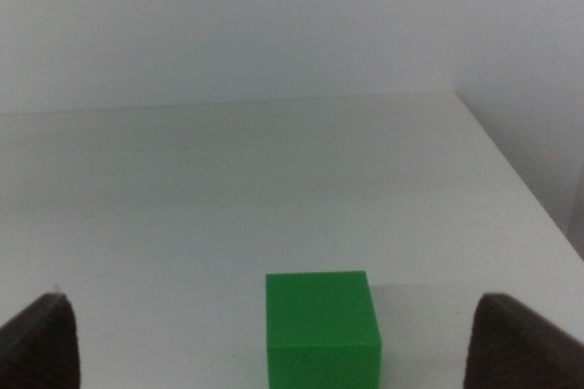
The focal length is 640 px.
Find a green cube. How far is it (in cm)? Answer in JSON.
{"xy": [324, 344], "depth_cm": 28.6}
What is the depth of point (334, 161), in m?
0.541
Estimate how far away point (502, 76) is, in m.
0.646
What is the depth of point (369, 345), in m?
0.284
